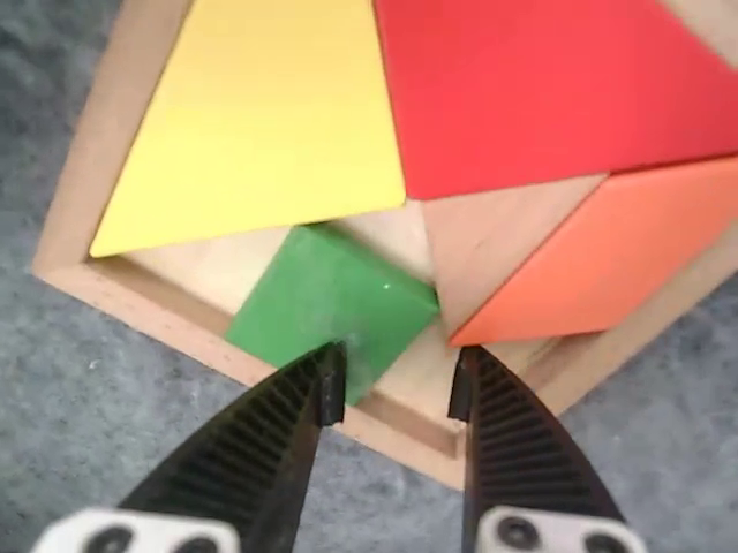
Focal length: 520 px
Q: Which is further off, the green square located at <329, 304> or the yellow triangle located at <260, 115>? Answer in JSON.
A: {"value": "green square"}
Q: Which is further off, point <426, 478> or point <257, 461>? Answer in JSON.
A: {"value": "point <426, 478>"}
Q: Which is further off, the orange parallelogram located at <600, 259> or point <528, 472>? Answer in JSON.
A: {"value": "orange parallelogram located at <600, 259>"}
